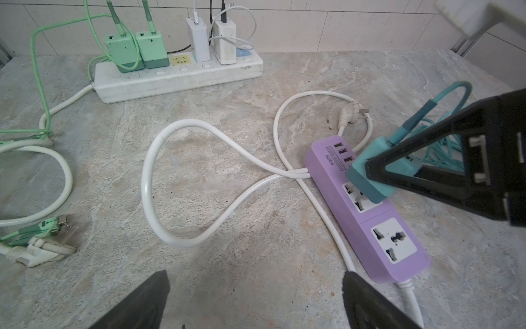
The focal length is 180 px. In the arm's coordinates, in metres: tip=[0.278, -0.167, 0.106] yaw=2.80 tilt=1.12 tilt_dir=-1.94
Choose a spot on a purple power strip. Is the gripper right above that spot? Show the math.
Purple power strip: pixel (378, 227)
Where the gripper would land: (245, 302)
Offset right in the picture ≈ 0.133 m
Offset up in the picture ≈ 0.057 m
Picture right, in the arm's axes = (cos(yaw), sin(yaw)) = (cos(2.80), sin(2.80)) = (-0.942, 0.335)
Picture up, in the arm's axes = (-sin(yaw), cos(yaw)) = (-0.335, -0.942)
Move = offset right · picture right + offset up · picture up = 0.133 · (-0.942, 0.335) + 0.057 · (-0.335, -0.942) = (-0.144, -0.009) m
New position = tip + move = (0.278, -0.167) + (-0.144, -0.009) = (0.134, -0.176) m
Length of the move = √((-0.144)² + (-0.009)²) = 0.144 m
Lined up (within 0.02 m)? 0.144 ≥ 0.02, so no
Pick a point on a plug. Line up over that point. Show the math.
Plug: pixel (375, 187)
Where the gripper would land: (245, 302)
Offset right in the picture ≈ 0.116 m
Offset up in the picture ≈ 0.079 m
Picture right, in the arm's axes = (cos(yaw), sin(yaw)) = (cos(2.80), sin(2.80)) = (-0.942, 0.335)
Picture up, in the arm's axes = (-sin(yaw), cos(yaw)) = (-0.335, -0.942)
Move = offset right · picture right + offset up · picture up = 0.116 · (-0.942, 0.335) + 0.079 · (-0.335, -0.942) = (-0.136, -0.036) m
New position = tip + move = (0.278, -0.167) + (-0.136, -0.036) = (0.142, -0.203) m
Length of the move = √((-0.136)² + (-0.036)²) = 0.141 m
Lined up to begin with (within 0.02 m)? 0.141 ≥ 0.02, so no
